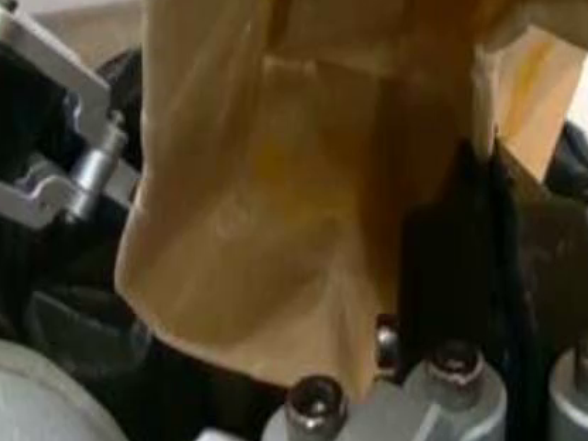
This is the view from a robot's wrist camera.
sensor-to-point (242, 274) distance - 0.153 metres
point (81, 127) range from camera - 0.215 metres
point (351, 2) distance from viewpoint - 0.134 metres
